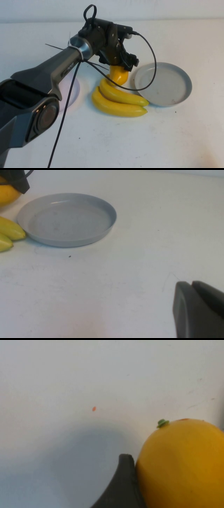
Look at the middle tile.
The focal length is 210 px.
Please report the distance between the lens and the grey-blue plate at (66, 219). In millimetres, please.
456 millimetres
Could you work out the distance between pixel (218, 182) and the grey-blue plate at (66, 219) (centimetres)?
54.4 centimetres
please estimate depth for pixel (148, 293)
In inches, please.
12.5 inches
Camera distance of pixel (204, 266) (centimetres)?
37.3 centimetres
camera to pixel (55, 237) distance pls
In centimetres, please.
40.5 centimetres
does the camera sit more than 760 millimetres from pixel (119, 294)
no
